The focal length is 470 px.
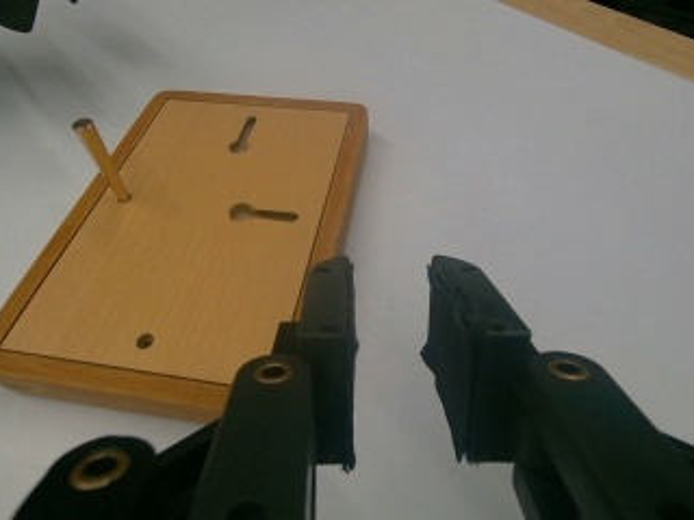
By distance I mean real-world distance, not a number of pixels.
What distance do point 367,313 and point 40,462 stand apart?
13.0 cm

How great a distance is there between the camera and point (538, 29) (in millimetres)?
332

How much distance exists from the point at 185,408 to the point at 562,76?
0.946 feet

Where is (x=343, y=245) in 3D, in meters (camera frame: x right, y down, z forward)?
(-0.001, -0.006, 0.211)

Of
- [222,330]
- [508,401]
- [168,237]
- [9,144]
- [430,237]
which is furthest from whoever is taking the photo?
[9,144]

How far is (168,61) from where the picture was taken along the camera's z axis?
32.2 centimetres

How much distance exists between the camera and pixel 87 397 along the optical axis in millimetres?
168

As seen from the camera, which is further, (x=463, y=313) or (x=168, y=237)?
(x=168, y=237)

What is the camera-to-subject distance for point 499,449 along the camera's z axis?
0.252 feet

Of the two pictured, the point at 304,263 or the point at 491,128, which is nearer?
the point at 304,263

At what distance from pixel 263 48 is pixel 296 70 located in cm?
3.9

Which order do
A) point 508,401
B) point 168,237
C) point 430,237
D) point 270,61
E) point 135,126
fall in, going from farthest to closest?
point 270,61 > point 135,126 > point 430,237 > point 168,237 > point 508,401

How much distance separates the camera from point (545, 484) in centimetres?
6.6

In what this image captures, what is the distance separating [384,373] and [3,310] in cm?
14.6

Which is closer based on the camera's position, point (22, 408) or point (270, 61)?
point (22, 408)

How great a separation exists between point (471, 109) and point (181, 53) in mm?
204

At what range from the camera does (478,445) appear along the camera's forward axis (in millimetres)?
77

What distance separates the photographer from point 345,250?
218 millimetres

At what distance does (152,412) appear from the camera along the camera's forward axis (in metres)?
0.169

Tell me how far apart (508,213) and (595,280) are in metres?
0.050

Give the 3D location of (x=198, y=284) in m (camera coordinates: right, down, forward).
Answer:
(-0.058, 0.010, 0.183)

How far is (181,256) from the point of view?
19.2 cm

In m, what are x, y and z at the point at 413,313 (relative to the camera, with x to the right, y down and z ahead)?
(0.028, 0.022, 0.196)
